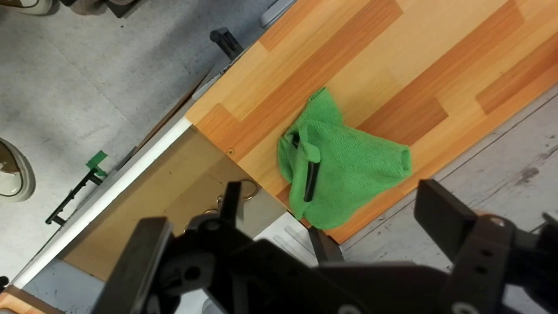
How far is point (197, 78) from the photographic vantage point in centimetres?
86.8

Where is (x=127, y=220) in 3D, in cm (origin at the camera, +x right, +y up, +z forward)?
(-22.7, -9.3, 47.7)

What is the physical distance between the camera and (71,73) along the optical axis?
0.85m

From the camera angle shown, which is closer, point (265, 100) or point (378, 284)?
point (378, 284)

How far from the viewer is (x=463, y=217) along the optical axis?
0.12m

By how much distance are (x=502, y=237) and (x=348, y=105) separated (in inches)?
9.04

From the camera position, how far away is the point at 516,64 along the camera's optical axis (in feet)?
1.02

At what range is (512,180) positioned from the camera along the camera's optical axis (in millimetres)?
300

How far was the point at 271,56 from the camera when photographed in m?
0.30

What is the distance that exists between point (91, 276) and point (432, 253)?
0.51 metres

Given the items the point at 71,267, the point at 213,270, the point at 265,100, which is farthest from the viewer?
the point at 71,267

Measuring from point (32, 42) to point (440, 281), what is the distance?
1.04 metres

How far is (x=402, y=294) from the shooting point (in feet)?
0.28

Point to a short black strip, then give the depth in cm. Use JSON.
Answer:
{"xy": [311, 181], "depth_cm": 32.3}

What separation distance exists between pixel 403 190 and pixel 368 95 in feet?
0.41

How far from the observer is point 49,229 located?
1.04 m

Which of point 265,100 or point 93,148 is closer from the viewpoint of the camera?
point 265,100

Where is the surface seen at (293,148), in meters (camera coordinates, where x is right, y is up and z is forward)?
(0.014, 0.010, 0.330)
